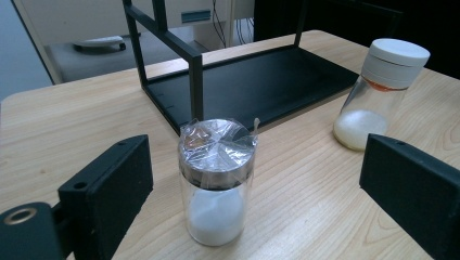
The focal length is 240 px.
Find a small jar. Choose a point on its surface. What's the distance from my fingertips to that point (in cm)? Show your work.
Where the fingertips would meet: pixel (251, 143), depth: about 11.2 cm
Small jar: pixel (396, 57), depth: about 24.4 cm
Forward = object depth - fingertip depth = 24.4 - 11.2 = 13.2 cm
Right of the fingertips: about 16.5 cm
Down from the fingertips: about -8.2 cm
Total distance = sqrt(forward^2 + right^2 + down^2) = sqrt(13.2^2 + 16.5^2 + (-8.2)^2) = 22.7 cm
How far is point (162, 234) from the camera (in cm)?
22.1
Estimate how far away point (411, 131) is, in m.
0.369
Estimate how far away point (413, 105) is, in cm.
43.1
